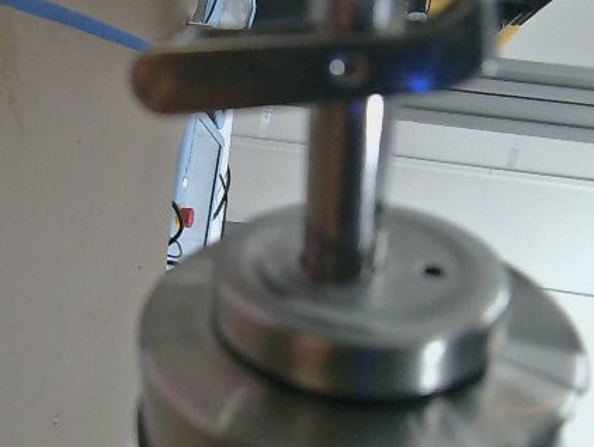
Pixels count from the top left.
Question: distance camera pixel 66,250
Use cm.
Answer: about 42.4 cm

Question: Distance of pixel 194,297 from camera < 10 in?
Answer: yes

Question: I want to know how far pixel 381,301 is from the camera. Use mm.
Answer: about 107 mm

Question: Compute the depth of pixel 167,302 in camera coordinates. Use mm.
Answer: about 121 mm

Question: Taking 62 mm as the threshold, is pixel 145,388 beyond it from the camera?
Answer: yes

